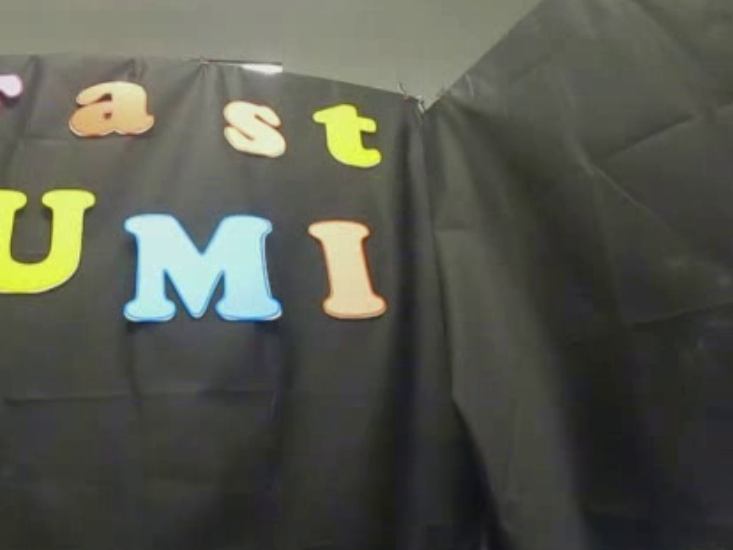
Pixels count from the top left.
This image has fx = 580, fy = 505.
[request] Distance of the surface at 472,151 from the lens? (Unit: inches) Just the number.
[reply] 63.2
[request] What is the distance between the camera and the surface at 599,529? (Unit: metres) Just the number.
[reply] 1.002
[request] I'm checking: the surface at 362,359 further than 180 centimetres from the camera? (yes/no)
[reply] no
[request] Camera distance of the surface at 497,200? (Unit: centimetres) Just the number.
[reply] 148.4
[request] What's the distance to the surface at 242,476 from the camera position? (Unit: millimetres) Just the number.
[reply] 1132
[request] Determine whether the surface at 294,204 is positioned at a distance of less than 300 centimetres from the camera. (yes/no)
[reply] yes
